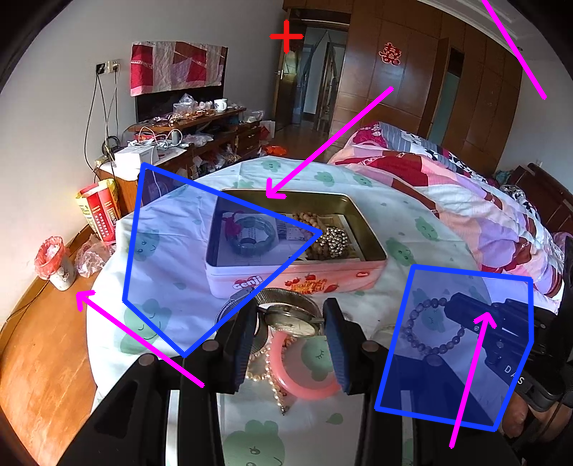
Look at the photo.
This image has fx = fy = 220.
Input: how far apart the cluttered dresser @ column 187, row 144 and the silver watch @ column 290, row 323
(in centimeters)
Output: 131.7 centimetres
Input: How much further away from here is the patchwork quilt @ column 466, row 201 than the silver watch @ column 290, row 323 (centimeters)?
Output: 46.6 centimetres
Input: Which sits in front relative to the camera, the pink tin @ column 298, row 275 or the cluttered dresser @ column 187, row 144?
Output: the pink tin
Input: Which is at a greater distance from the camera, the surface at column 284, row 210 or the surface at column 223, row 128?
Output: the surface at column 223, row 128
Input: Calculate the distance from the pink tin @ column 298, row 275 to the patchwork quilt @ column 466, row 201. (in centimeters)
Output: 75.1 centimetres
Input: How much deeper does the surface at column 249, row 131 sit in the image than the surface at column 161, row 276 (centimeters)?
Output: 151.1 centimetres
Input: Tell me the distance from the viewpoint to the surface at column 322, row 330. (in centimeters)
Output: 11.3 centimetres
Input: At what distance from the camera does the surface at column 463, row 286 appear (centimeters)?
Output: 26.4 centimetres
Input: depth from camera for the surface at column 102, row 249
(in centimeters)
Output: 84.2 centimetres
